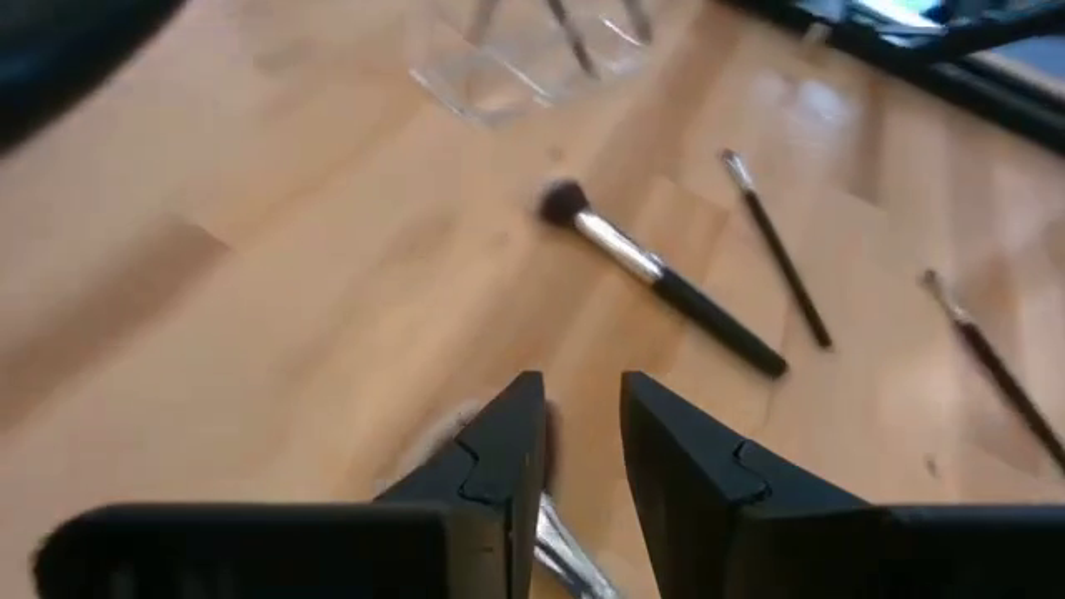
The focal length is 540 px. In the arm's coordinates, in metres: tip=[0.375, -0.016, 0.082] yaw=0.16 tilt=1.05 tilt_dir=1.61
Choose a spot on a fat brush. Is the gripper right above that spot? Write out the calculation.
Fat brush: pixel (659, 273)
Spot straight below the gripper: (509, 538)
Offset right in the image ≈ 0.067 m
Offset up in the image ≈ 0.122 m
Image right, in the arm's axes = (cos(yaw), sin(yaw)) = (cos(0.16), sin(0.16)) = (0.987, 0.159)
Image up, in the arm's axes = (-sin(yaw), cos(yaw)) = (-0.159, 0.987)
Move = offset right × image right + offset up × image up = 0.067 × (0.987, 0.159) + 0.122 × (-0.159, 0.987) = (0.047, 0.131) m
Goal = tip + move = (0.375, -0.016) + (0.047, 0.131) = (0.422, 0.115) m
Length of the move = √(0.047² + 0.131²) = 0.139 m
Lined up (within 0.02 m)? 0.139 ≥ 0.02, so no
